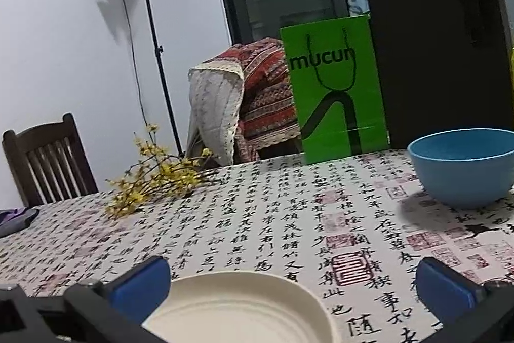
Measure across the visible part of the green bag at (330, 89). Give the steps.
Real size ≈ 16.8 cm
Endpoints: (293, 96), (378, 81)
Size in the image = √((378 - 293)² + (96 - 81)²) = 86 px
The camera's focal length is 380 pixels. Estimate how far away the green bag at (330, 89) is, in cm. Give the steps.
Distance = focal length · real size / size in the image = 380 · 16.8 / 86 = 74.2 cm
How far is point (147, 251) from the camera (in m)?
0.48
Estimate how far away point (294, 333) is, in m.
0.24
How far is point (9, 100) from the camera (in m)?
0.97
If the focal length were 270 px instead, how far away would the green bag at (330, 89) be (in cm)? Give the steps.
Distance = focal length · real size / size in the image = 270 · 16.8 / 86 = 52.7 cm
